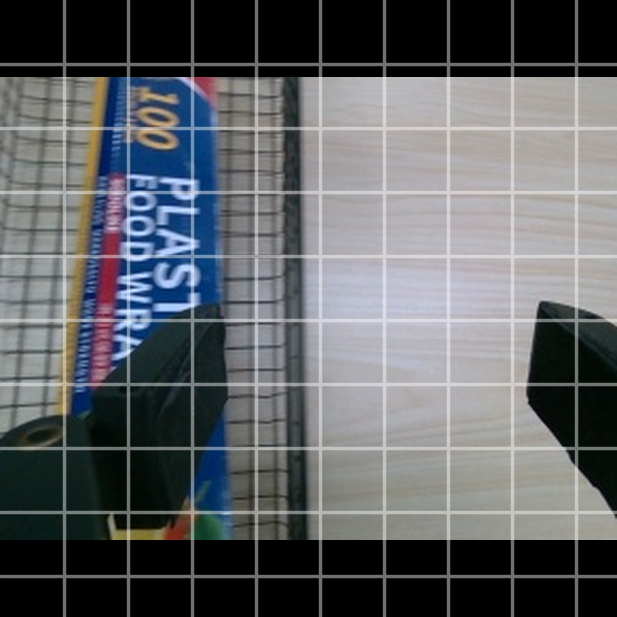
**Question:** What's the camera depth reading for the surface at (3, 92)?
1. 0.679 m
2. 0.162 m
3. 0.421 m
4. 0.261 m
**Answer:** 4

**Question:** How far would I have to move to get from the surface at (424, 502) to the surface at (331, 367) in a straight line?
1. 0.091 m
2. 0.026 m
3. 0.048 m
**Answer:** 1

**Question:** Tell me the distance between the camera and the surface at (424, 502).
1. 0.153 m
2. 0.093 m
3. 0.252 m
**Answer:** 3

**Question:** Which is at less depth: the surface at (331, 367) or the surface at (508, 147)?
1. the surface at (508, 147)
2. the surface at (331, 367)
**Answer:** 2

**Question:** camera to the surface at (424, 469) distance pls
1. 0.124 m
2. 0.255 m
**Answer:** 2

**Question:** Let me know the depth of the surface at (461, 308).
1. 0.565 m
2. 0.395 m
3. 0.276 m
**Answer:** 3

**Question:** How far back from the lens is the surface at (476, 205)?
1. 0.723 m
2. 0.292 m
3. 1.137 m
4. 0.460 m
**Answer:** 2

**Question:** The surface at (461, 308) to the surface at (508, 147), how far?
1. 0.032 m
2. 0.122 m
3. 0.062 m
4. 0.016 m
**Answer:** 2

